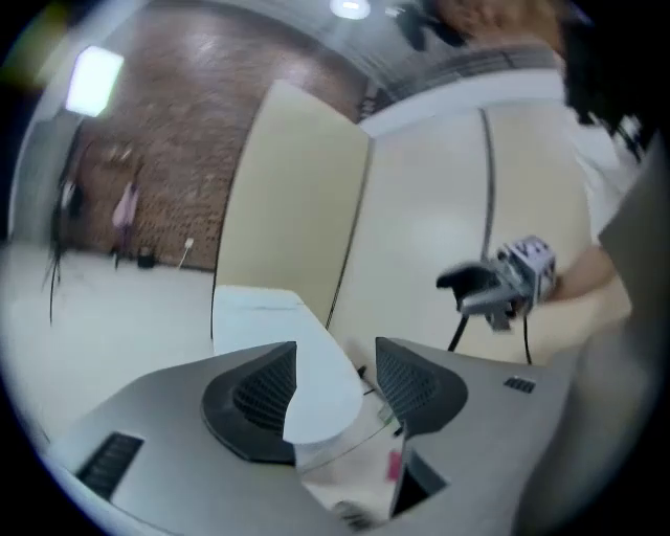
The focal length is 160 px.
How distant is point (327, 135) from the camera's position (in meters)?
0.895

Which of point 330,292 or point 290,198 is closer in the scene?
point 290,198

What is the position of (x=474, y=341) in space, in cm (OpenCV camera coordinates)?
(56.9, 32.3, 49.2)

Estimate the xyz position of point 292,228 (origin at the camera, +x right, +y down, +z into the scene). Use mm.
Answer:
(-273, -217, 936)

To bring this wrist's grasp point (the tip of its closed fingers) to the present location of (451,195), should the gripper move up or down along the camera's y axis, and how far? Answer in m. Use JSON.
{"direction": "up", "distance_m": 0.400}

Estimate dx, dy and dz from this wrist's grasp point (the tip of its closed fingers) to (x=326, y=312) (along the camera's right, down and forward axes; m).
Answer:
(-0.099, 0.343, 1.145)

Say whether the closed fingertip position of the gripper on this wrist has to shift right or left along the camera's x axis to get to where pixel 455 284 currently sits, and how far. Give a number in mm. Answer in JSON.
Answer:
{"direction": "right", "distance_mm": 186}

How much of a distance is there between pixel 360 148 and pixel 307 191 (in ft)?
1.963

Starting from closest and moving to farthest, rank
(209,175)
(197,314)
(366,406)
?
(366,406)
(197,314)
(209,175)

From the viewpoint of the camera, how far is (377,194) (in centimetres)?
107.5

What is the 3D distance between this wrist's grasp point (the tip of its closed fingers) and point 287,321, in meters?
0.510

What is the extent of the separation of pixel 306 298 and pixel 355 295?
35.5cm

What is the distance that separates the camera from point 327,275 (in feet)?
3.834

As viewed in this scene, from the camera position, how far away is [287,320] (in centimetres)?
56.0

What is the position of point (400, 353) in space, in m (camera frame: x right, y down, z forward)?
(0.033, 0.047, 0.073)

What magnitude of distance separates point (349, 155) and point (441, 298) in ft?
3.627

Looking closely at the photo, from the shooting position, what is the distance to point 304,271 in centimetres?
105.5

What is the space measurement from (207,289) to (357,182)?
5.963 ft

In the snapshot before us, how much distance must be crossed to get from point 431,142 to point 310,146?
756 mm

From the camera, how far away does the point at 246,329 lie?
0.436 m

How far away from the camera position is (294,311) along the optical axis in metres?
0.636

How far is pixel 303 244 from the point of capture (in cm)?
100.3

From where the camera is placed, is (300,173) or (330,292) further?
(330,292)

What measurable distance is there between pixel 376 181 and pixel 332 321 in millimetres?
1156

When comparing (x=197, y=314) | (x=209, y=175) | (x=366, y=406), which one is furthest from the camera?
(x=209, y=175)

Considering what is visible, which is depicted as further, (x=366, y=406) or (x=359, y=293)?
(x=359, y=293)

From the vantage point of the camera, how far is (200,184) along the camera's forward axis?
1511 millimetres
